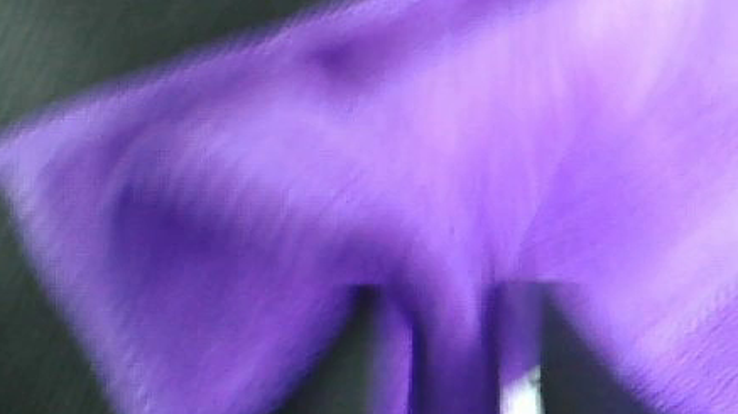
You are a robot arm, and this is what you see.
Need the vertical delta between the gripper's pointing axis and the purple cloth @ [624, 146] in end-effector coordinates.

0.7 cm up

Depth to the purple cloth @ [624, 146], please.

17.4 cm

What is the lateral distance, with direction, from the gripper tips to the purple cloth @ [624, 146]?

3.7 cm right

